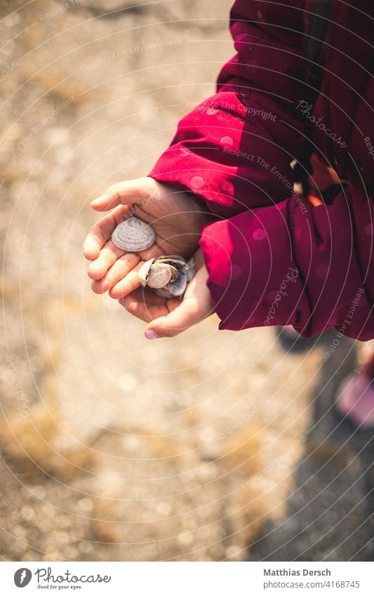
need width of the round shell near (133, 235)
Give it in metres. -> Around 0.031 metres.
